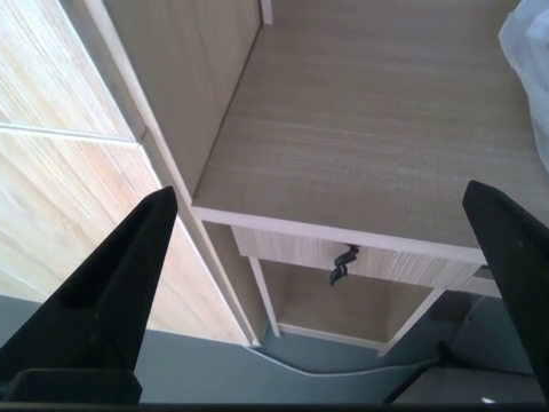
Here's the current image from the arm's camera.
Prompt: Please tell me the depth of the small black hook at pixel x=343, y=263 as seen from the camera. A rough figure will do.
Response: 386mm

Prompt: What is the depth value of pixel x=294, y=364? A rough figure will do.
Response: 889mm

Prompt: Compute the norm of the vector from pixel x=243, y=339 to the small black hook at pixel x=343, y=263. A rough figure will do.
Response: 501mm

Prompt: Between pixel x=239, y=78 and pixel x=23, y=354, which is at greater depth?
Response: pixel x=239, y=78

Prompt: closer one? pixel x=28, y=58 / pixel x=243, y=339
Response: pixel x=28, y=58

